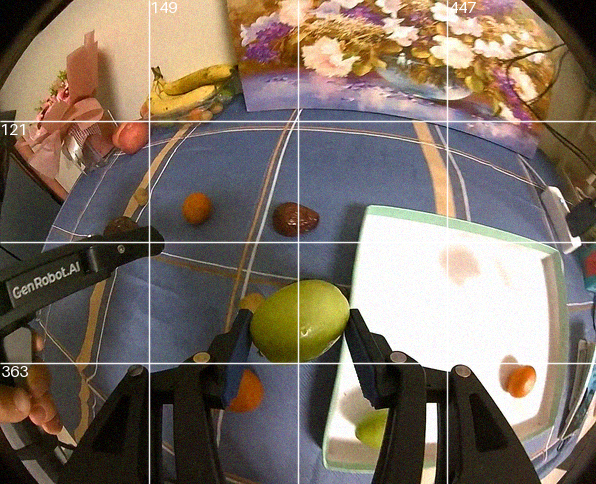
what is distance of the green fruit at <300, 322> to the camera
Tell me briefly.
Roughly 9.1 centimetres.
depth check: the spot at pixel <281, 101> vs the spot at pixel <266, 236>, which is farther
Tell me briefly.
The spot at pixel <281, 101>, by depth.
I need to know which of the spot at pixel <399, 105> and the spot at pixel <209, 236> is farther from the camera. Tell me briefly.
the spot at pixel <399, 105>
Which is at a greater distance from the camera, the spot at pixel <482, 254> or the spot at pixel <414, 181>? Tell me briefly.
I think the spot at pixel <414, 181>.
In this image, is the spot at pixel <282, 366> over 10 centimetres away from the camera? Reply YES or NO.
YES
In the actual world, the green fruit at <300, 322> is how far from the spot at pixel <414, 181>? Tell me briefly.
23.2 centimetres
